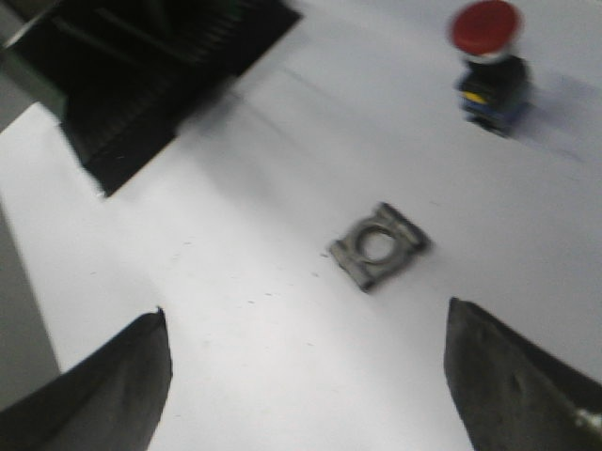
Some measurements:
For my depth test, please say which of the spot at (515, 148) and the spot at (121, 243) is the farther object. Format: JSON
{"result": "spot at (121, 243)"}
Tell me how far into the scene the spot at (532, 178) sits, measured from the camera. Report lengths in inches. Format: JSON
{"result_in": 11.4}
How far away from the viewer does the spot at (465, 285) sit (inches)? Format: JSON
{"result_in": 10.8}
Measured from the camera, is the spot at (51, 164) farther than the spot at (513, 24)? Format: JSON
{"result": true}
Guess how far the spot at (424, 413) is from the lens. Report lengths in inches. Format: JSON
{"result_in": 9.8}
